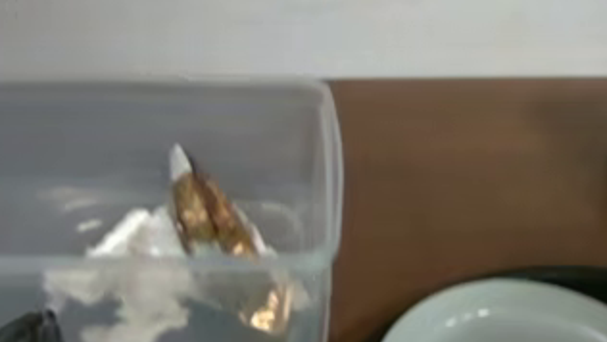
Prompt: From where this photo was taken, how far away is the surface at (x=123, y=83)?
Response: 44.3cm.

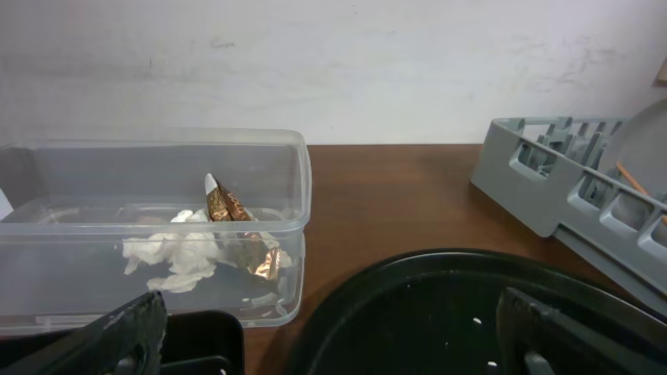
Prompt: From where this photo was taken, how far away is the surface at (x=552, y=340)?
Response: 7.2cm.

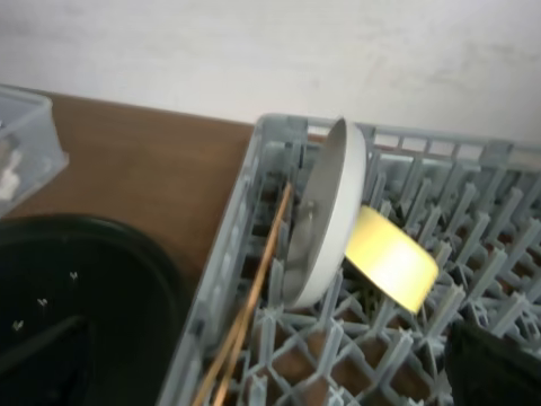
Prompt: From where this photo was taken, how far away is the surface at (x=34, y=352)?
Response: 7.1cm.

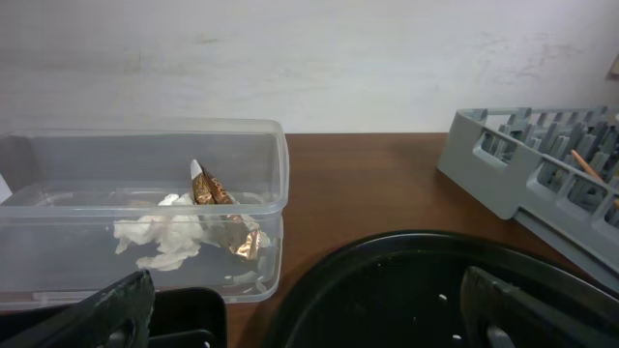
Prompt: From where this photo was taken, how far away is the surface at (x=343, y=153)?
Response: 57.6cm.

